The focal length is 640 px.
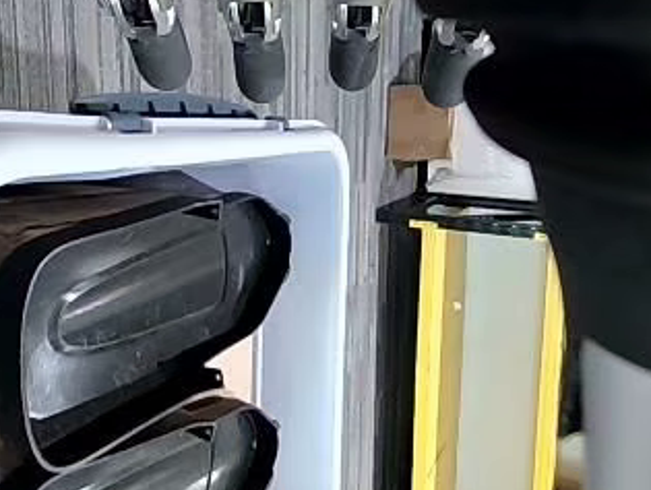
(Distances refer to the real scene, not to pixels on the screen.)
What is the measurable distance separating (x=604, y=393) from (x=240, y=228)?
336mm

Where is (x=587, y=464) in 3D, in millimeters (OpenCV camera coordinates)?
(29, 25, 75)

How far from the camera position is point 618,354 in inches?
2.54

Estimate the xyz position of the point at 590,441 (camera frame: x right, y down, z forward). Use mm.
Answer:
(29, 21, 74)

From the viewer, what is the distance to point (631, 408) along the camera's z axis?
0.07 metres

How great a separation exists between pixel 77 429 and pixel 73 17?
531 millimetres

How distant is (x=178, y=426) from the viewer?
0.37 m

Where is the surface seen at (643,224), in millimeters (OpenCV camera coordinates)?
(27, -2, 56)

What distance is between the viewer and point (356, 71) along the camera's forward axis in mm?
192

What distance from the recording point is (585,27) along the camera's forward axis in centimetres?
5.2

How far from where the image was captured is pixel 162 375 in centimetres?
35.8

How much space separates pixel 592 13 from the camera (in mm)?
51

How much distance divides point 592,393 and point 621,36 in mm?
38

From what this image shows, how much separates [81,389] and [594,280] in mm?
287

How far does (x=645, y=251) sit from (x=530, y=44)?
21 millimetres

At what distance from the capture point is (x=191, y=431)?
38.1 cm

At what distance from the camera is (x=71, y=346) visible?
0.29 metres
